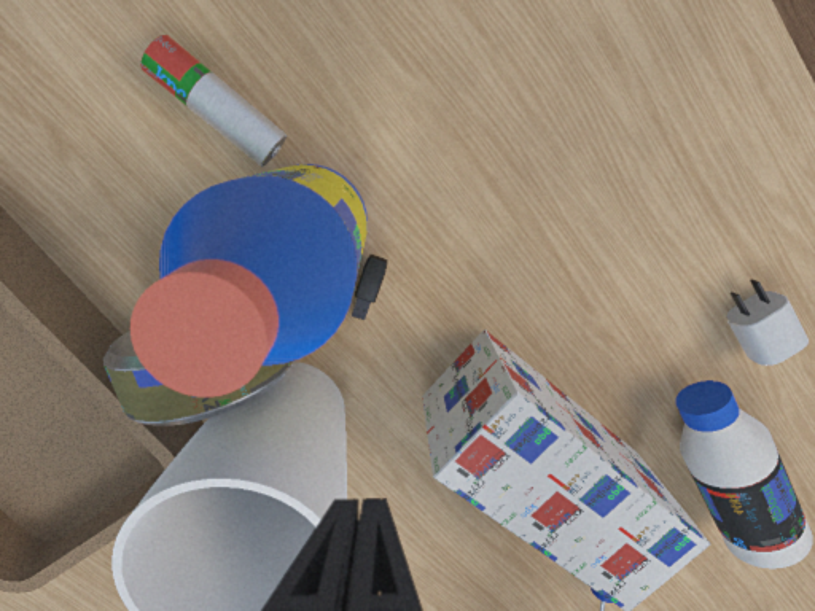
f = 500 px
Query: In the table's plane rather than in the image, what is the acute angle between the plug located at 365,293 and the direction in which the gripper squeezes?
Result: approx. 70°
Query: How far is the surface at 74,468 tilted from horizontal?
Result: approx. 0°
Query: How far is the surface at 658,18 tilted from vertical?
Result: approx. 90°
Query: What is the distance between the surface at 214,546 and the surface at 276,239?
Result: approx. 18.5 centimetres
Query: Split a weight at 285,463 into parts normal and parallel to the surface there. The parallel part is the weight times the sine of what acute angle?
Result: approx. 87°
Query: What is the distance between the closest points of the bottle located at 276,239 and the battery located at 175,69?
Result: approx. 0.6 centimetres
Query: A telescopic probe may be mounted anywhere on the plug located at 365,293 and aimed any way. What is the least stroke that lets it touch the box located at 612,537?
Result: approx. 6.0 centimetres
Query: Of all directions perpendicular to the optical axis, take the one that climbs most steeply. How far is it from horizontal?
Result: approx. 18°
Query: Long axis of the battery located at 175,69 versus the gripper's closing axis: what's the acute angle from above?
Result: approx. 41°
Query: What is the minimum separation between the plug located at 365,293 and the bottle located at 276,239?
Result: approx. 0.5 centimetres
